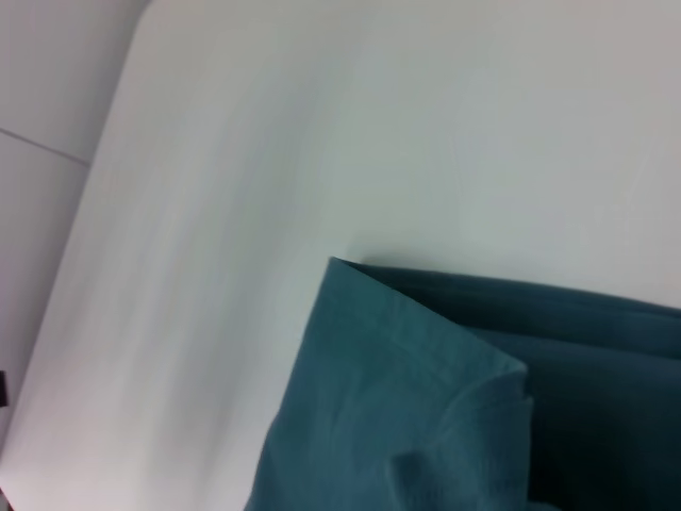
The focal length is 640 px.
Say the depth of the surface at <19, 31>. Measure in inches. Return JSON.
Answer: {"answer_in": 31.6}
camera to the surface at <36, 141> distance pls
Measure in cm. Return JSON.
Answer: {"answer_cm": 84.4}
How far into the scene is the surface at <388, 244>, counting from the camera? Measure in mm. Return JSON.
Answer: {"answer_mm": 358}
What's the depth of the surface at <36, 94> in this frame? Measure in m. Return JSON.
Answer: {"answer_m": 0.831}
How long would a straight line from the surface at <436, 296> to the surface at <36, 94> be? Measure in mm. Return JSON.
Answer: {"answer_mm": 717}
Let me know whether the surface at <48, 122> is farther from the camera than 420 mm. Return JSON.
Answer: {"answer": true}
